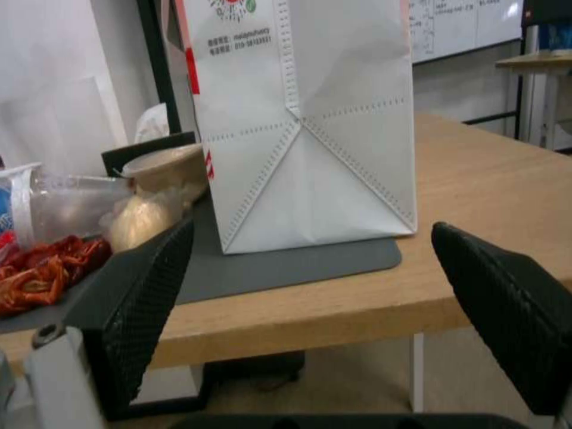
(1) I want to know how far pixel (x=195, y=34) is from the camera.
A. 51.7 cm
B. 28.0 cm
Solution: B. 28.0 cm
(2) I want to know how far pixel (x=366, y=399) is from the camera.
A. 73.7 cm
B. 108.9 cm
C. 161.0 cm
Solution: B. 108.9 cm
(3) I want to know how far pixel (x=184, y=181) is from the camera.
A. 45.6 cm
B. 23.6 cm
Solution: A. 45.6 cm
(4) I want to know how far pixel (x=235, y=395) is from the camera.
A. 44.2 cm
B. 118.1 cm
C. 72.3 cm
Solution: B. 118.1 cm
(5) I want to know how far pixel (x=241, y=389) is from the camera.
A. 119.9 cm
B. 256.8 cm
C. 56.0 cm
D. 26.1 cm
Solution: A. 119.9 cm
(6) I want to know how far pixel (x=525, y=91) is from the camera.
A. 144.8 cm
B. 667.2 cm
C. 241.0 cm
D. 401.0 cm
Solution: C. 241.0 cm
